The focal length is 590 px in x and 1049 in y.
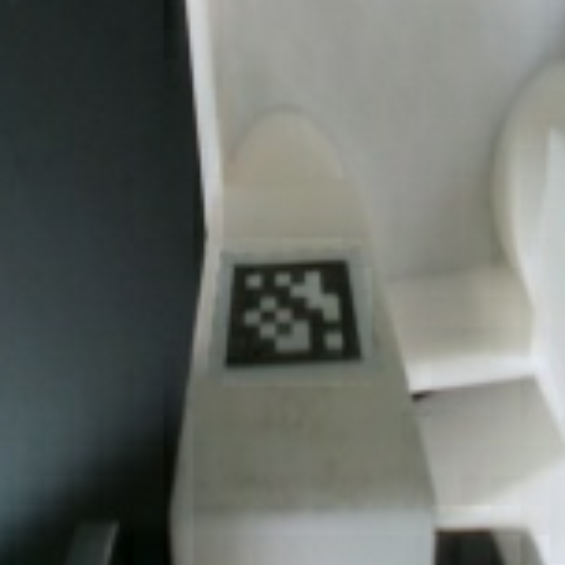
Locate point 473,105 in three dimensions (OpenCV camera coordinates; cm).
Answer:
(4.7, -2.5, 14.7)

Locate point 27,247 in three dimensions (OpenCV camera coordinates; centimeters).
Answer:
(-7.0, -0.5, 15.9)

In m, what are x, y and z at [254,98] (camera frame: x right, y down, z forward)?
(-0.007, -0.026, 0.144)

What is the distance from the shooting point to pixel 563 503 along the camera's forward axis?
0.467ft

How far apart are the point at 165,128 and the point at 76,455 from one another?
0.066 metres

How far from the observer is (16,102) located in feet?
0.491

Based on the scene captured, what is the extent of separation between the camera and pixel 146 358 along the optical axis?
168 mm

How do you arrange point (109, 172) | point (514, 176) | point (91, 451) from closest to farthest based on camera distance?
point (514, 176)
point (109, 172)
point (91, 451)

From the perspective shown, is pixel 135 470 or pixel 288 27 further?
pixel 135 470

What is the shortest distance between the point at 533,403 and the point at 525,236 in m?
0.033

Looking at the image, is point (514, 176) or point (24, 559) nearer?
point (514, 176)

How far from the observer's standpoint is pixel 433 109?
14.7 centimetres

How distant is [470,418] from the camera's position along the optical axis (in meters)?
0.138

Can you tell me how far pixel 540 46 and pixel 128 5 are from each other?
10.1 centimetres

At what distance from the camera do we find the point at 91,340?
0.167m

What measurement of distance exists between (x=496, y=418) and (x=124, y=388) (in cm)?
10.1

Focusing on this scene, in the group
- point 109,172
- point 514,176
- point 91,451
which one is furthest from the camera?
point 91,451

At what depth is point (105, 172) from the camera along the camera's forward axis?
0.154 metres

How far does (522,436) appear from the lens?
0.143 metres

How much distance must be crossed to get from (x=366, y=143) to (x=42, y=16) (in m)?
0.083

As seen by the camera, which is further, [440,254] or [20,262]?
[20,262]

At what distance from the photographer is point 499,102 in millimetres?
147
